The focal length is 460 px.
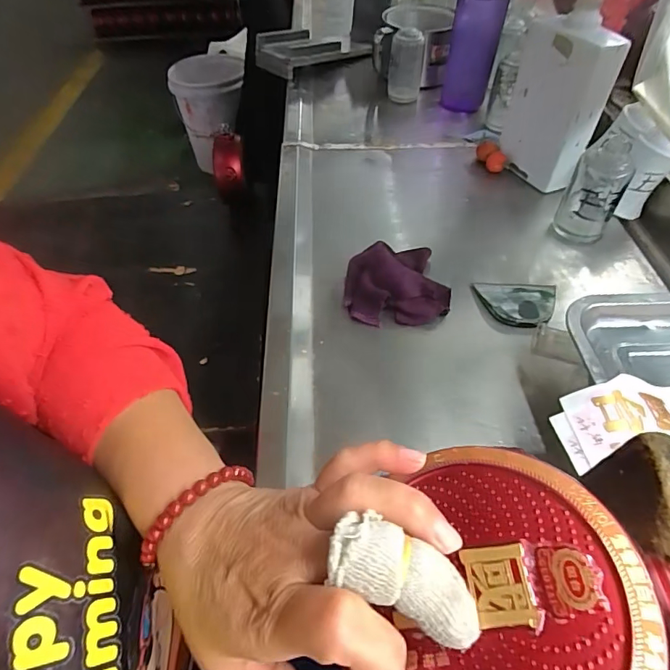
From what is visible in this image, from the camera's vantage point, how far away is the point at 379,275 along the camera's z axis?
0.457m

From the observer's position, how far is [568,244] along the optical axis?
21.83 inches

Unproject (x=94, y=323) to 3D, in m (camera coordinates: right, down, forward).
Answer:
(-0.166, -0.008, 0.316)

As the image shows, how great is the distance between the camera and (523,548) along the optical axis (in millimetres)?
196

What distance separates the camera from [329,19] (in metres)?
1.093

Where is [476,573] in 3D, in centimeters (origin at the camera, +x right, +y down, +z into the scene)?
(6.1, 10.2, 19.6)

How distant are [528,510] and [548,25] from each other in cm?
56.6

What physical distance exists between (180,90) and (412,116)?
1.261m

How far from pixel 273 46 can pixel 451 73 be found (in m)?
0.329

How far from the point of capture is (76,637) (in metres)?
0.195

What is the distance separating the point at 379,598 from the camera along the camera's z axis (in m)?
0.164

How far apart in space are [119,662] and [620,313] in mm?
405

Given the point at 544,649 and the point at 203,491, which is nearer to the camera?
the point at 544,649

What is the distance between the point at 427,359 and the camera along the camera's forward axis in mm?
438

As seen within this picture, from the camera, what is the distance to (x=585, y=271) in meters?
0.561

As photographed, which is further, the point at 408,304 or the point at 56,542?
the point at 408,304

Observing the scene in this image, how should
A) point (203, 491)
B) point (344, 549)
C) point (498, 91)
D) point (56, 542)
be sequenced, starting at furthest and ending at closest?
point (498, 91)
point (203, 491)
point (56, 542)
point (344, 549)

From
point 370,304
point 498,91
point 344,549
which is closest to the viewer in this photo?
point 344,549

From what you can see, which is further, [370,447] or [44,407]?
[44,407]

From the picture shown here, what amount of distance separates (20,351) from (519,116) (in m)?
0.605

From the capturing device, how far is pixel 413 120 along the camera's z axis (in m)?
0.750

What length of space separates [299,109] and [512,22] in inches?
15.04

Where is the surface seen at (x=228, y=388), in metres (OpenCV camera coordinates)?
(-0.167, 0.083, 0.714)
